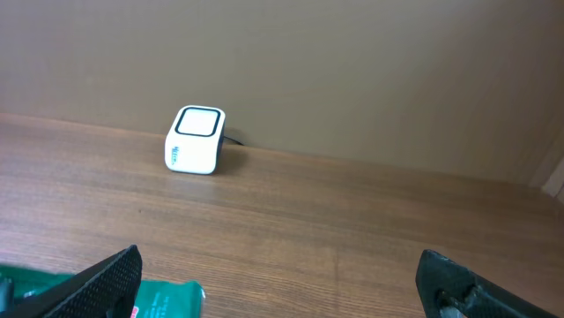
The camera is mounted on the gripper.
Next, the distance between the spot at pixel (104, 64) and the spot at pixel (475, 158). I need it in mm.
807 millimetres.
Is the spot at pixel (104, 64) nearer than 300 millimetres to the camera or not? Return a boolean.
False
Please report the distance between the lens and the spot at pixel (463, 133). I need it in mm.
586 millimetres.
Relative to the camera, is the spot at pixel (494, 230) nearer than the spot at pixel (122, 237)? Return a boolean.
False
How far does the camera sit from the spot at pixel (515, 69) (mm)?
527 millimetres.
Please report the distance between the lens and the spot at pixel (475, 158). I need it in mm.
606 millimetres.
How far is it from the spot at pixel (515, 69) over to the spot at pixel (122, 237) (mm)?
707 millimetres.
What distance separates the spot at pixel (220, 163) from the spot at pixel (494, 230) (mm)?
476 millimetres.
